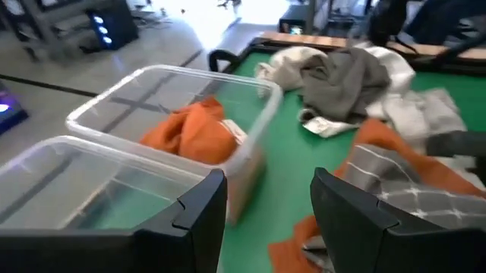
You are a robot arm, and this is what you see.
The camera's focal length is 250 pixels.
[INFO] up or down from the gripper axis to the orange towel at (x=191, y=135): down
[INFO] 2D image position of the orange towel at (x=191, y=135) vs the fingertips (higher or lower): higher
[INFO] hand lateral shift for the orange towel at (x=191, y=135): left: 0.076 m
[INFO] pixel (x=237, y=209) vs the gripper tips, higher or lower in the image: lower
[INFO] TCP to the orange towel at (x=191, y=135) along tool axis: 0.188 m
